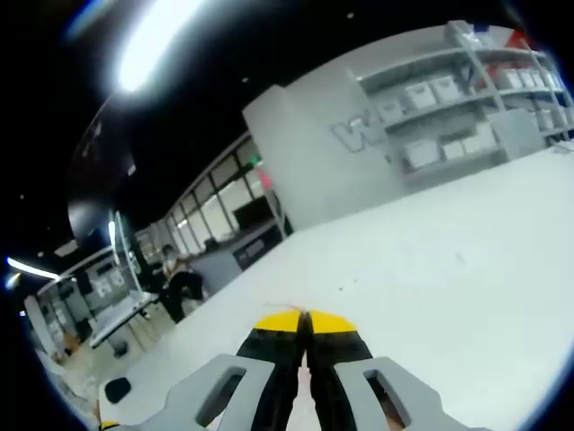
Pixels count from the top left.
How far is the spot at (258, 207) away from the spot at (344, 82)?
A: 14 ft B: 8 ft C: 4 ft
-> B
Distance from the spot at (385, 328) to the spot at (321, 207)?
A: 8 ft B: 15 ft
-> A
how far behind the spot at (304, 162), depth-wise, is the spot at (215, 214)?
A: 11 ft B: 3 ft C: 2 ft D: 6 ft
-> D
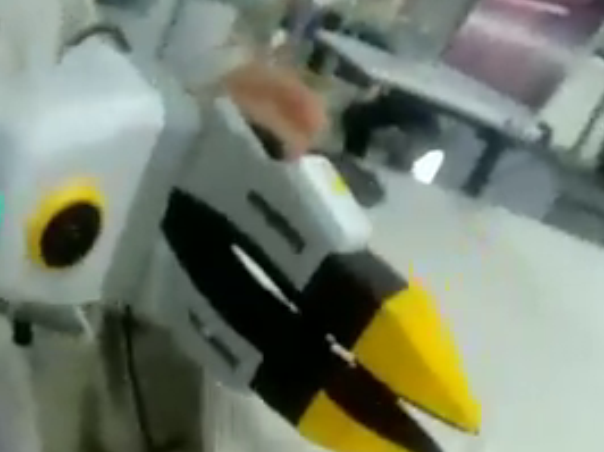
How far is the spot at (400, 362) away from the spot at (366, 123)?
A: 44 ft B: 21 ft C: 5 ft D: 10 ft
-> D
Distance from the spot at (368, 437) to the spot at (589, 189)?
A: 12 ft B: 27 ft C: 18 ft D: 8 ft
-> D
